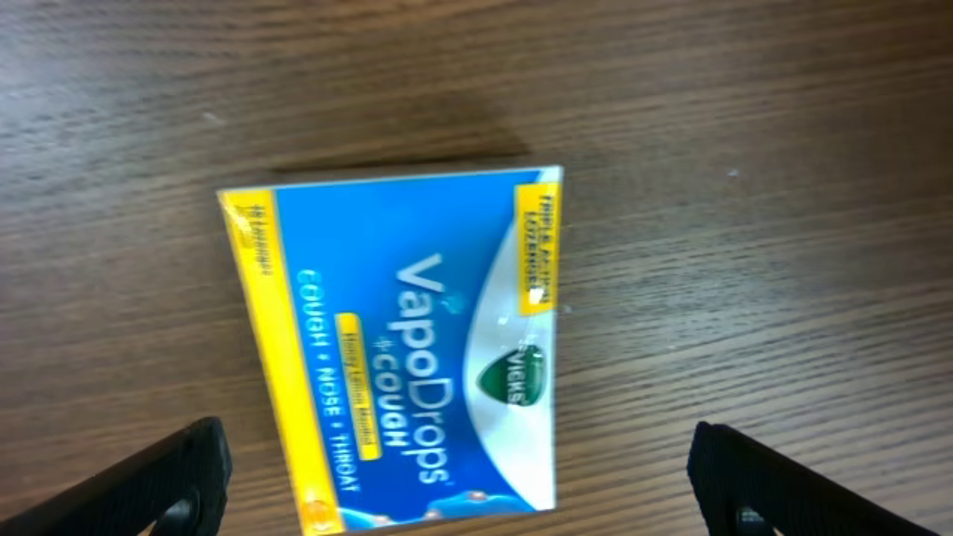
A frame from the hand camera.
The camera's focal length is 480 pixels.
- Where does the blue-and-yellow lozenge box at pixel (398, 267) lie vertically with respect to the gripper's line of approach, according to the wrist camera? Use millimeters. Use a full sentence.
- In the tool frame, the up-or-down offset from the tool line to the blue-and-yellow lozenge box is 22 mm up.
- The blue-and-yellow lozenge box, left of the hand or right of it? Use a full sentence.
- Measured against the claw, the blue-and-yellow lozenge box lies left.
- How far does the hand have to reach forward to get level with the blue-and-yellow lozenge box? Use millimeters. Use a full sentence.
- In the gripper's forward direction, the gap from the tips to the blue-and-yellow lozenge box measures 34 mm.
